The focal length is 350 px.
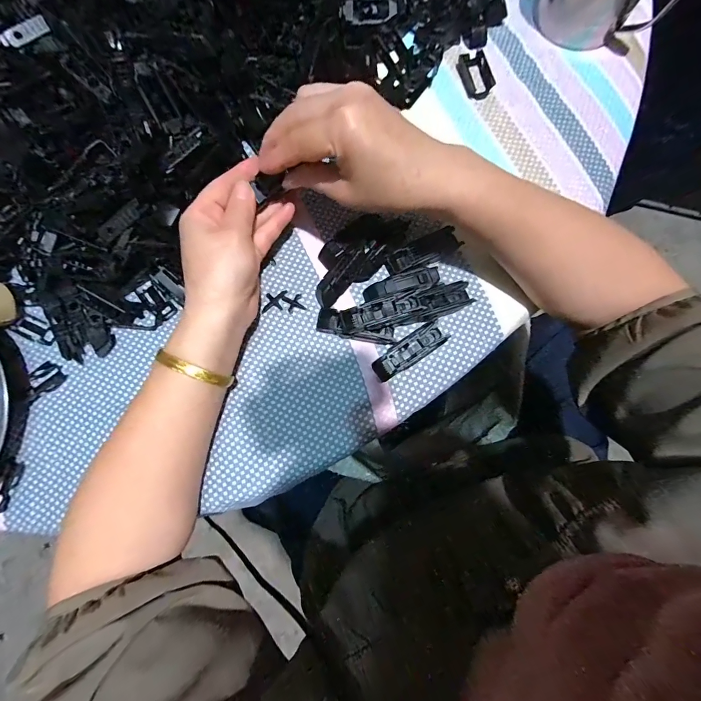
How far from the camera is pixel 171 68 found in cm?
28.2

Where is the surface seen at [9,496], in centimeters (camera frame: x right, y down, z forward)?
(-27.7, 11.9, 28.2)

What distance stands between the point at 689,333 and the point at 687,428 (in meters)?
0.073

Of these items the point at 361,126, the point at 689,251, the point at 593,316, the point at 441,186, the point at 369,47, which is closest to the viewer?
the point at 361,126

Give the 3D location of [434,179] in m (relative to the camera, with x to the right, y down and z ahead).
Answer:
(0.053, -0.107, 0.219)

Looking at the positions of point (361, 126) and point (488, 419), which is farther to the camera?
point (488, 419)

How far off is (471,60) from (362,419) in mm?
364

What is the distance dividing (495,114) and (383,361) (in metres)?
0.265

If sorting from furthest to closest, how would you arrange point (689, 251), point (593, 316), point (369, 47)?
point (689, 251)
point (369, 47)
point (593, 316)

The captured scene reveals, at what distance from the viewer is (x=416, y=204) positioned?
0.747ft

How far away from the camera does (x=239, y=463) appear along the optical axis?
280 millimetres

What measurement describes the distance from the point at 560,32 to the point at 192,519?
575 mm

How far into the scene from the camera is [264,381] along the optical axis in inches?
11.52

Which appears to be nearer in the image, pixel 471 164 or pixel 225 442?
pixel 471 164

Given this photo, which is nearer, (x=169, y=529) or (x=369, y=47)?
(x=169, y=529)

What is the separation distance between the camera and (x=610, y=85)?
34.2 cm

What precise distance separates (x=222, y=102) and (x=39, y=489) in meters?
0.359

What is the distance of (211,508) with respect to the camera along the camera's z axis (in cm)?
27.7

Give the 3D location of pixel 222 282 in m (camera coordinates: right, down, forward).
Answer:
(-0.084, -0.044, 0.229)

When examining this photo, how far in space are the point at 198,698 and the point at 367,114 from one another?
31.7 cm

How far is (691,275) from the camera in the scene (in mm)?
1286

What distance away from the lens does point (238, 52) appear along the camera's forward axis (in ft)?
0.972

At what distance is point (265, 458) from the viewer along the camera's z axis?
0.281 m
